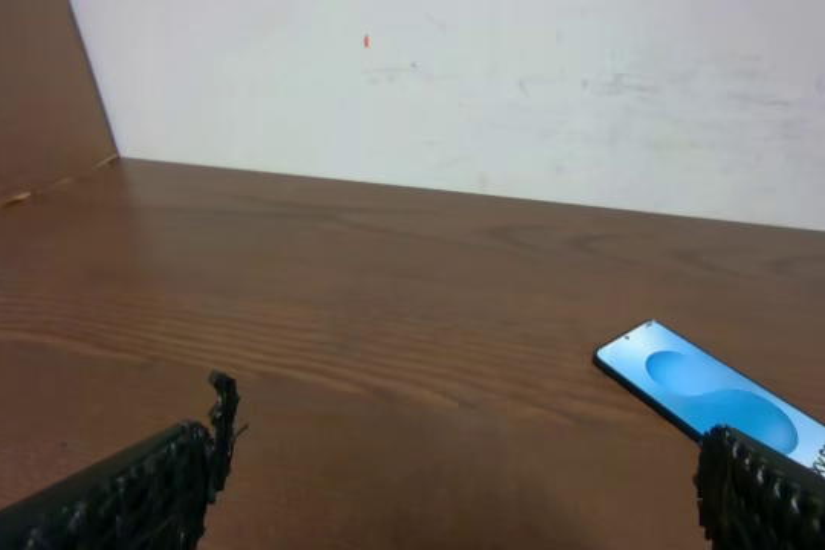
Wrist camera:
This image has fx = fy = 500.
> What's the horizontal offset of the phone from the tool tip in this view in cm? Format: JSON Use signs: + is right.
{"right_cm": 16.1}
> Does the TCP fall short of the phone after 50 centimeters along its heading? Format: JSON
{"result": false}
